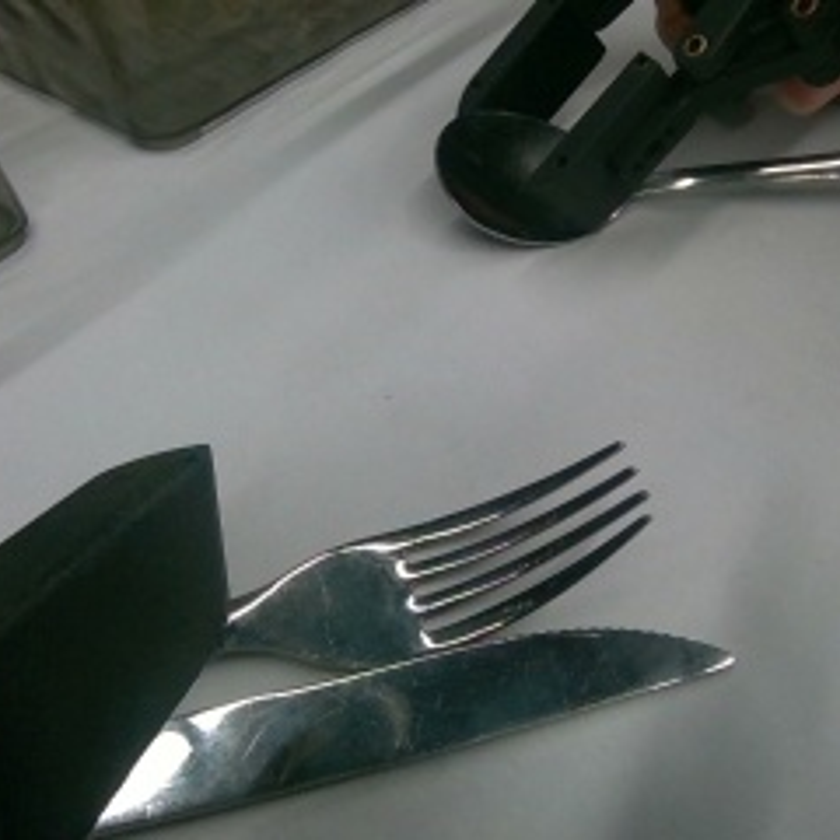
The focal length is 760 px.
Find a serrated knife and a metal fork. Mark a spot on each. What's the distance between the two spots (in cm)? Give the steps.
Serrated knife: pixel (260, 747), depth ≈ 11.4 cm
Metal fork: pixel (348, 617), depth ≈ 12.7 cm
Difference in the image plane ≈ 1.9 cm
Depth difference = 12.7 − 11.4 = 1.3 cm
Straight-line distance = √(difference in the image plane² + depth difference²) = √(1.9² + 1.3²) = 2.3 cm
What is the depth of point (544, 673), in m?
0.124
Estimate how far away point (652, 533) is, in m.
0.145
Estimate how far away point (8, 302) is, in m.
0.166
